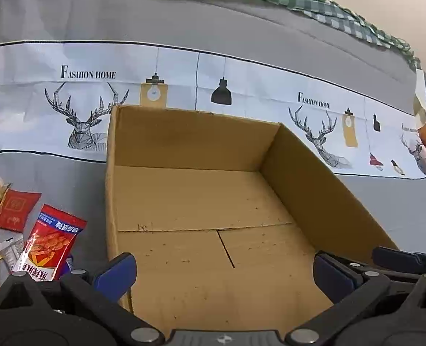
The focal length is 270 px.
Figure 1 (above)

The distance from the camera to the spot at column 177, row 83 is 60.3 cm.
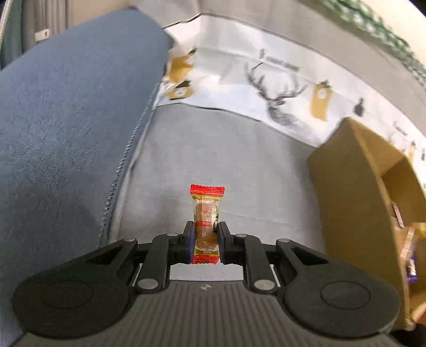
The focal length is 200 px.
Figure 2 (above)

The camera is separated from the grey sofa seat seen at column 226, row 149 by 32.7 cm.
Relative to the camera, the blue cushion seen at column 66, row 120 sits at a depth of 11.8 cm.
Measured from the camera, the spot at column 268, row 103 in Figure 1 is 70.4 cm away.
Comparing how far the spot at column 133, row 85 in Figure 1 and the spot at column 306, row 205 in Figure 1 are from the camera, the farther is the spot at column 133, row 85 in Figure 1.
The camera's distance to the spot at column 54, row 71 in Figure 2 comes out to 11.6 cm.
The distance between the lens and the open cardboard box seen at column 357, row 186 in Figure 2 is 22.7 cm.
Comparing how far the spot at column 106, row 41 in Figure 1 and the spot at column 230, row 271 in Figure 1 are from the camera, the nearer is the spot at column 230, row 271 in Figure 1.
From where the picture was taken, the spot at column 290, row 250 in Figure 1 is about 35.7 cm away.
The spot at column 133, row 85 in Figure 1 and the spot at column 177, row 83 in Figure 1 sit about 10.2 cm from each other.
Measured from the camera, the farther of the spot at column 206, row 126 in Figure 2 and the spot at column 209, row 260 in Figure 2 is the spot at column 206, row 126 in Figure 2.
